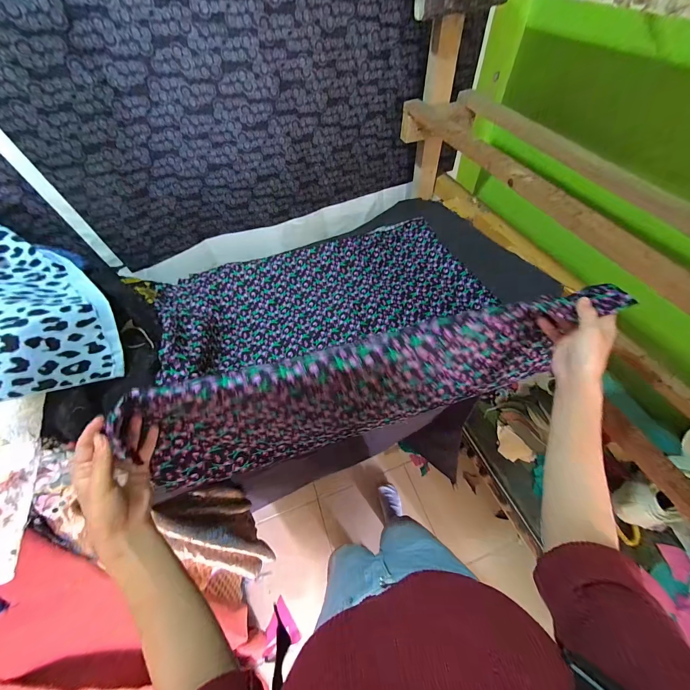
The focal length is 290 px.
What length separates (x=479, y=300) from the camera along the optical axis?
2.016 feet

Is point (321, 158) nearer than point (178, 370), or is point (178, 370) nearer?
point (178, 370)

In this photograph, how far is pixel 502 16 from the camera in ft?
2.33

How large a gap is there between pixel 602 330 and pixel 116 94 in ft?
3.00

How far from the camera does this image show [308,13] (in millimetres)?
569

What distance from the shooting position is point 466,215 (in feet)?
2.57

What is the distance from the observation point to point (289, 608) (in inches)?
40.26

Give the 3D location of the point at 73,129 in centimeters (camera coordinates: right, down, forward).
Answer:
(-52.0, -41.3, 55.4)

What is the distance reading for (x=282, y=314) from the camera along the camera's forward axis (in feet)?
2.14

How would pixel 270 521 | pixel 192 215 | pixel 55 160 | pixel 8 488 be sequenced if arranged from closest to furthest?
pixel 8 488 < pixel 55 160 < pixel 192 215 < pixel 270 521

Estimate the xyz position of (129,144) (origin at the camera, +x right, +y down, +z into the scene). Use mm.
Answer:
(-460, -427, 618)

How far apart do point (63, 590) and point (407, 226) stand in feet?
3.15

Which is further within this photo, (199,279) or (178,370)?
(199,279)

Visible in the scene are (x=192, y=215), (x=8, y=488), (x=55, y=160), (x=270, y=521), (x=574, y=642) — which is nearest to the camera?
(x=574, y=642)

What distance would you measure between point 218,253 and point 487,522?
1.35 metres

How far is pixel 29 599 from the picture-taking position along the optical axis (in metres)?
0.40

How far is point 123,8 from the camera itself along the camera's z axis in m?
0.48

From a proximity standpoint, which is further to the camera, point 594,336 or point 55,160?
point 55,160

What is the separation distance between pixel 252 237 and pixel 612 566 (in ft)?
3.21

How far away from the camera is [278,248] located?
0.89 meters

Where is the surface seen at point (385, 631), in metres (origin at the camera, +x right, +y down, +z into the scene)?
(0.037, 0.263, 0.266)

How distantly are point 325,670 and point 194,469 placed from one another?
27.2 cm

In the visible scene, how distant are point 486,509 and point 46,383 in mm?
1335
